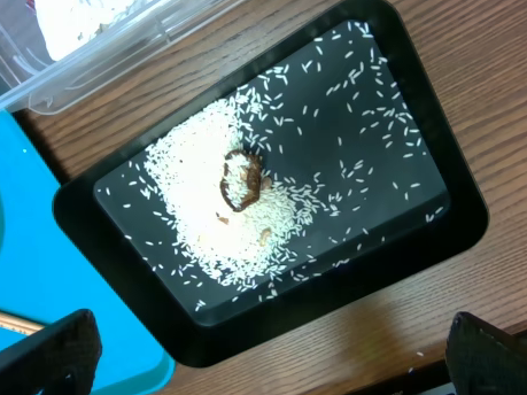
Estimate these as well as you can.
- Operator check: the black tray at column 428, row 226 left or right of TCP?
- Right.
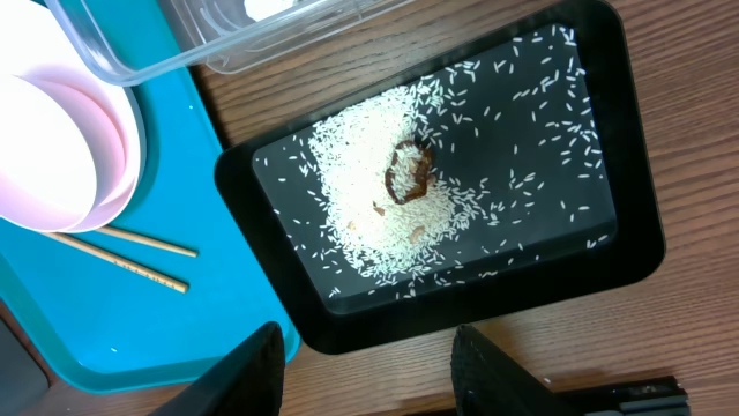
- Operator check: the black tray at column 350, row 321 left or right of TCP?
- Left.
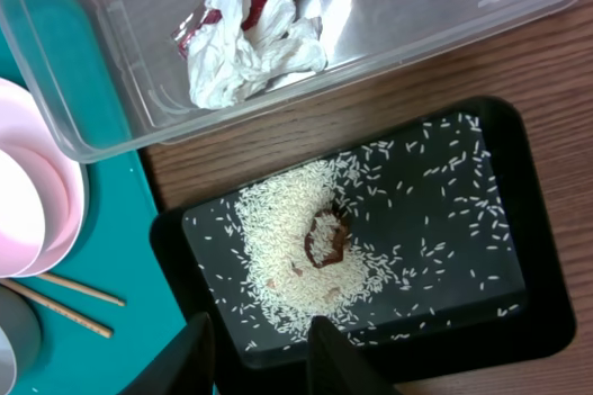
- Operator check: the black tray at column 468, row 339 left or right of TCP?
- Right.
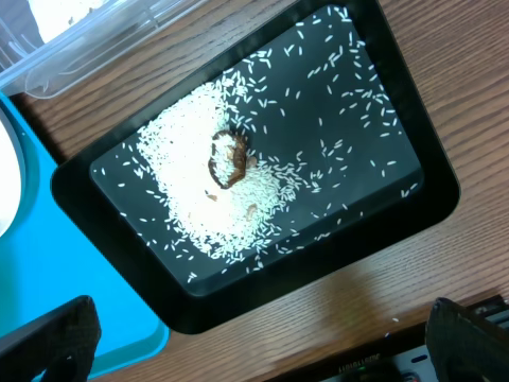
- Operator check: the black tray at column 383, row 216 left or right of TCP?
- Right.
